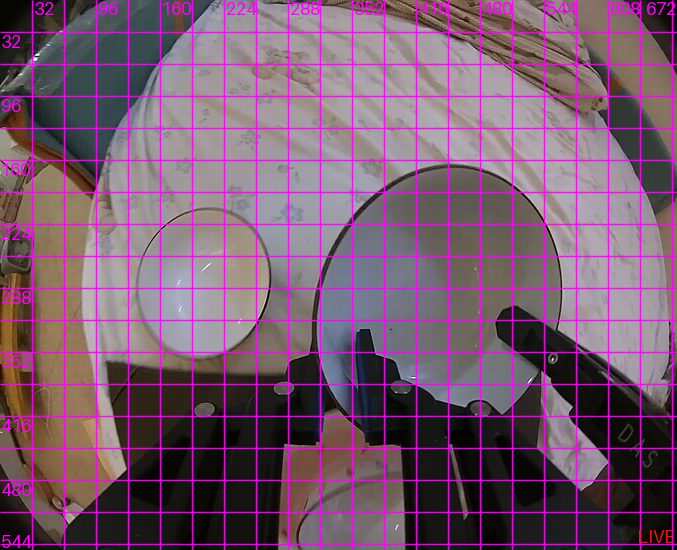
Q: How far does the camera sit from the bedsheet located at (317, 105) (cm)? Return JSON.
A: {"estimate_cm": 27}
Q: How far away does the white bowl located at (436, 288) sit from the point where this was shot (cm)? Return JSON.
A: {"estimate_cm": 14}
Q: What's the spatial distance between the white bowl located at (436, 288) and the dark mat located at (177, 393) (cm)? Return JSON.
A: {"estimate_cm": 23}
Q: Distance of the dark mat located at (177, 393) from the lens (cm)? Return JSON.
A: {"estimate_cm": 18}
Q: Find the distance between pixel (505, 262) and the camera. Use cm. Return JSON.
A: {"estimate_cm": 12}
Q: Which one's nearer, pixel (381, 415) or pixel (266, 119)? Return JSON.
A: {"estimate": "pixel (381, 415)"}
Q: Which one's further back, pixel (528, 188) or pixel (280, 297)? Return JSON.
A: {"estimate": "pixel (528, 188)"}
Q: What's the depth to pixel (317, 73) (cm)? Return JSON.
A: {"estimate_cm": 29}
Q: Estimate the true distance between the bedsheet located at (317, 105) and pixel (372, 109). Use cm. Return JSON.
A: {"estimate_cm": 7}
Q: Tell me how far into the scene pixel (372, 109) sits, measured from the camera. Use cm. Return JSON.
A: {"estimate_cm": 28}
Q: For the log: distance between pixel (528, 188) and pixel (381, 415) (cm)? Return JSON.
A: {"estimate_cm": 36}
